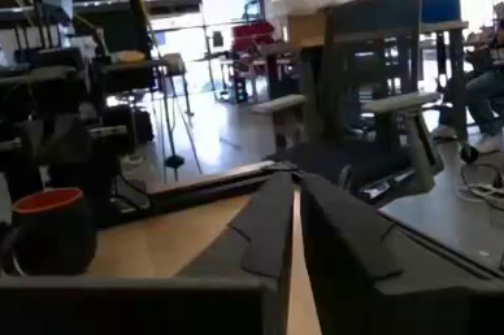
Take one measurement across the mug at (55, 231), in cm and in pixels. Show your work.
Physical size ~ 10.8 cm
Opposite edges: (9, 231), (96, 231)
Size in the image = 96 - 9 = 87 px
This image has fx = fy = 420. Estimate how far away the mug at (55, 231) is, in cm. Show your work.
Depth = focal length * physical size / size in the image = 420 * 10.8 / 87 = 52.1 cm
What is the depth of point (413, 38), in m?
1.387
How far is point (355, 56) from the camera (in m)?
1.525
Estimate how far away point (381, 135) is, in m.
1.361
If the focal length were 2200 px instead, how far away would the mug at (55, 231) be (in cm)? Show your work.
Depth = focal length * physical size / size in the image = 2200 * 10.8 / 87 = 273.1 cm
